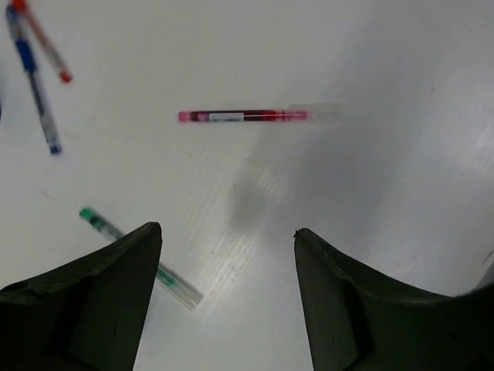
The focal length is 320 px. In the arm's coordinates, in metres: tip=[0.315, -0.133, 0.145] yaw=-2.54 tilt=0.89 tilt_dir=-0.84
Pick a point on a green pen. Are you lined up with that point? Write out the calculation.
Green pen: pixel (188, 296)
Where the gripper would land if lowered vertically: (256, 217)
Error right in the image ≈ -0.062 m
Error up in the image ≈ -0.075 m
Image right, in the arm's axes = (cos(yaw), sin(yaw)) = (cos(-2.54), sin(-2.54)) = (-0.824, -0.566)
Image up, in the arm's axes = (-sin(yaw), cos(yaw)) = (0.566, -0.824)
Move = error right × image right + error up × image up = -0.062 × (-0.824, -0.566) + (-0.075) × (0.566, -0.824) = (0.009, 0.097) m
Target = tip + move = (0.315, -0.133) + (0.009, 0.097) = (0.324, -0.036) m
Length of the move = √(0.009² + 0.097²) = 0.097 m
Lined up (within 0.02 m)? 0.097 ≥ 0.02, so no
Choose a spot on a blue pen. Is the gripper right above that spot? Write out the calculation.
Blue pen: pixel (21, 42)
Where the gripper would land if lowered vertically: (256, 217)
Error right in the image ≈ -0.225 m
Error up in the image ≈ 0.164 m
Image right, in the arm's axes = (cos(yaw), sin(yaw)) = (cos(-2.54), sin(-2.54)) = (-0.824, -0.566)
Image up, in the arm's axes = (-sin(yaw), cos(yaw)) = (0.566, -0.824)
Move = error right × image right + error up × image up = -0.225 × (-0.824, -0.566) + 0.164 × (0.566, -0.824) = (0.278, -0.008) m
Target = tip + move = (0.315, -0.133) + (0.278, -0.008) = (0.593, -0.141) m
Length of the move = √(0.278² + (-0.008)²) = 0.278 m
Lined up (within 0.02 m)? 0.278 ≥ 0.02, so no
